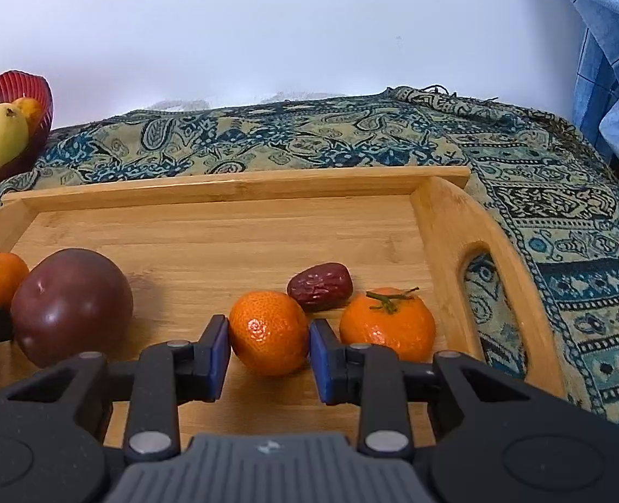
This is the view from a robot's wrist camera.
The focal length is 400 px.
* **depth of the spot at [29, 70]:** 52 cm
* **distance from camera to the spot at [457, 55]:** 51 cm
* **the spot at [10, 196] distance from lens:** 28 cm
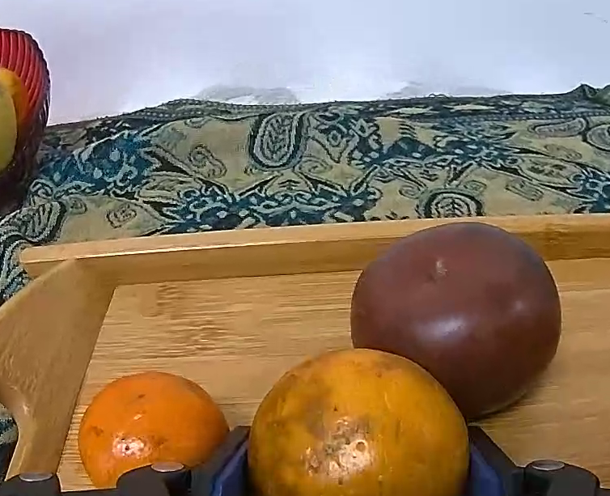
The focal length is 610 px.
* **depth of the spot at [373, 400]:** 12 cm
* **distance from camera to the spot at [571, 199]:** 30 cm
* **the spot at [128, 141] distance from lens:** 36 cm
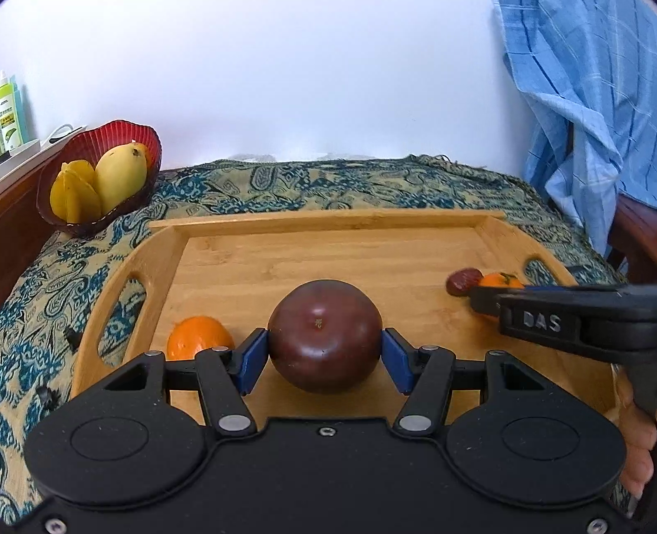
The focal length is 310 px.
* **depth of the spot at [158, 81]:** 45 cm
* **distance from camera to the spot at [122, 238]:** 30 cm
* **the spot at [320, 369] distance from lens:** 13 cm
